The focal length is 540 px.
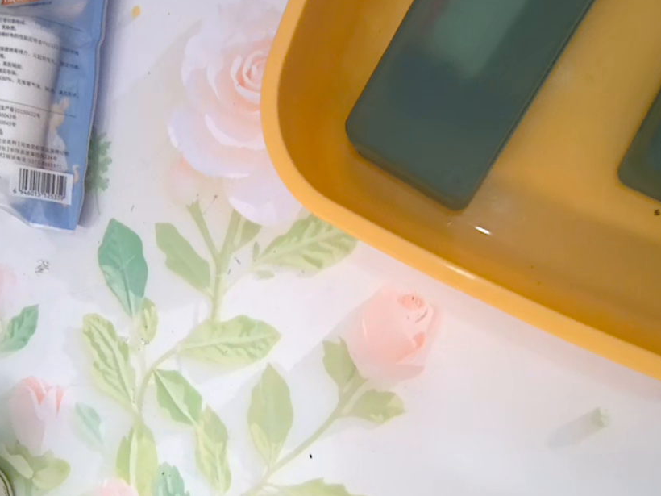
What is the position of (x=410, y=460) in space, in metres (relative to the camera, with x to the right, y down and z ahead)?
(0.041, 0.104, 0.274)

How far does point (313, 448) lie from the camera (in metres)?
0.282

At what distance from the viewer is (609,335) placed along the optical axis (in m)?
0.202

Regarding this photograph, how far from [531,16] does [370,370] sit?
0.551ft

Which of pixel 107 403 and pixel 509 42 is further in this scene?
pixel 107 403

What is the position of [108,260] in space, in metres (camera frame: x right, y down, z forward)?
(-0.133, 0.009, 0.314)

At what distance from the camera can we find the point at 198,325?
301mm

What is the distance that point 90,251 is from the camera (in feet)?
1.039

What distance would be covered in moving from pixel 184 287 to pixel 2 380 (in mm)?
136

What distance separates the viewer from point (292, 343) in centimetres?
29.2

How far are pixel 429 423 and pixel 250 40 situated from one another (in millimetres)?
216

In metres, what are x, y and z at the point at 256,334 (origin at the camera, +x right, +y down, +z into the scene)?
(-0.042, 0.046, 0.295)

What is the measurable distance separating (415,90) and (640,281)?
0.437ft

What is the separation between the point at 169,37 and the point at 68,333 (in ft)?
0.566

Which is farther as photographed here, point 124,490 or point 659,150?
point 124,490

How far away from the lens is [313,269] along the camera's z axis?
294mm

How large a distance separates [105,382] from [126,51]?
182 mm

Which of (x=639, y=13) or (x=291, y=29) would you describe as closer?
(x=291, y=29)

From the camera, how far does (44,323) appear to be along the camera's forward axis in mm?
316

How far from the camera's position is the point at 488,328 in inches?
10.91

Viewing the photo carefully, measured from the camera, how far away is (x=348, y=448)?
0.280 metres

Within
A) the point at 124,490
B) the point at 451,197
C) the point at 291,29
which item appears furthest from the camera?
the point at 124,490

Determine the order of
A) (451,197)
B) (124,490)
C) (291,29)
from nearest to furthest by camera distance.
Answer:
1. (291,29)
2. (451,197)
3. (124,490)
